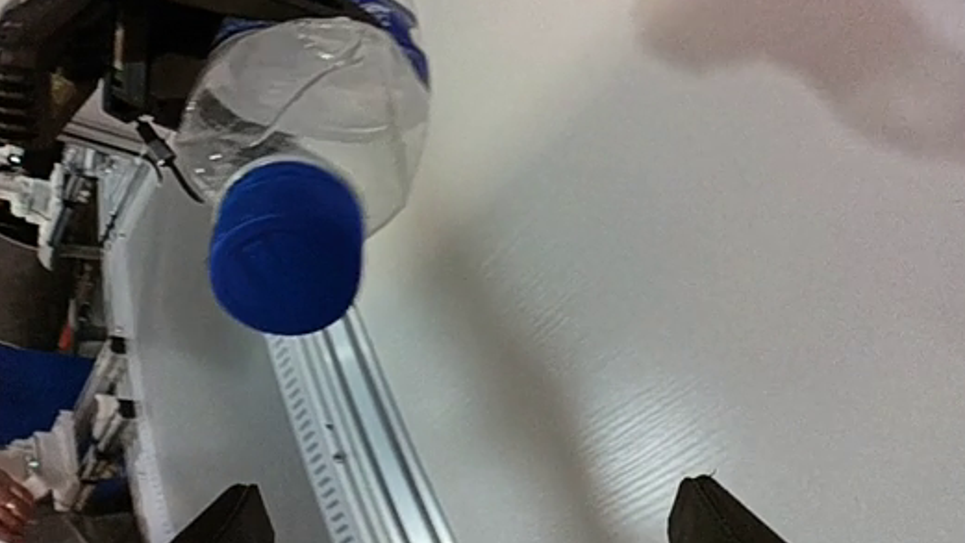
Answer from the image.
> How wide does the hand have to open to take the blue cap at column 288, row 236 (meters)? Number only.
0.028
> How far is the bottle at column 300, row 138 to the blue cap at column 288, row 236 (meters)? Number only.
0.047
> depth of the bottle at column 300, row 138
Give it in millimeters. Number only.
150
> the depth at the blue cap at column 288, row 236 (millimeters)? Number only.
109
